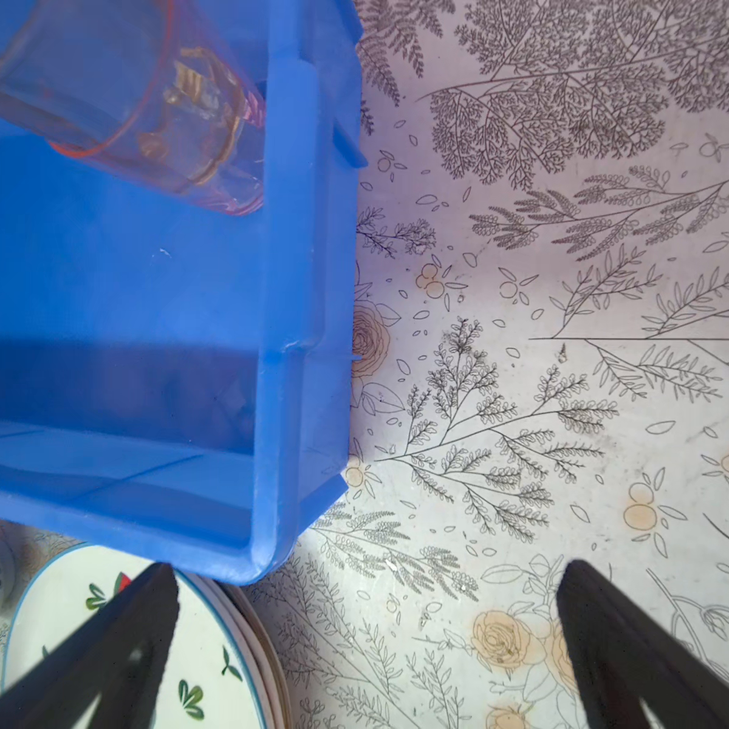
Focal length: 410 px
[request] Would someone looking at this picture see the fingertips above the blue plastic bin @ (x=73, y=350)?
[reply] No.
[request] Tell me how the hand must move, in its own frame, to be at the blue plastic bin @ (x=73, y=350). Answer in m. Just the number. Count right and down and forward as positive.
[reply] [-0.213, 0.045, 0.211]
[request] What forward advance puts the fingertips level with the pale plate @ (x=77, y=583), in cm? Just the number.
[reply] 11.0
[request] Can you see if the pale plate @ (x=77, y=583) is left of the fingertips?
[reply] Yes.
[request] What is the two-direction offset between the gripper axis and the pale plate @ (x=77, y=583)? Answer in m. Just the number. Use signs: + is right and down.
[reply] [-0.181, 0.149]
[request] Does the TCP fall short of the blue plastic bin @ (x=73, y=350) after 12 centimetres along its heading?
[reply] Yes.
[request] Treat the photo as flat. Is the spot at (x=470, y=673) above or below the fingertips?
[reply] Below.
